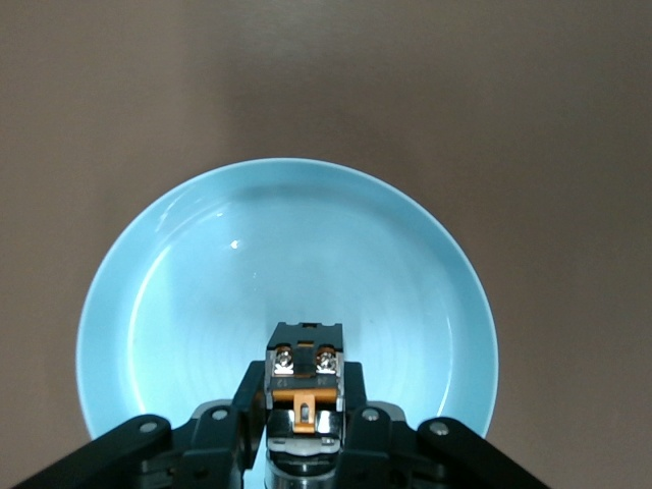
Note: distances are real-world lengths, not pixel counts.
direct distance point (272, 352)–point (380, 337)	0.070 meters
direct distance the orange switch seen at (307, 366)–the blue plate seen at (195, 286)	0.080 meters
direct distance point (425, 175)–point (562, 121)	0.070 meters
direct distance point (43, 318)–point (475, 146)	0.228 meters
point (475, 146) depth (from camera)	0.187 meters
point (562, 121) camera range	0.186 meters
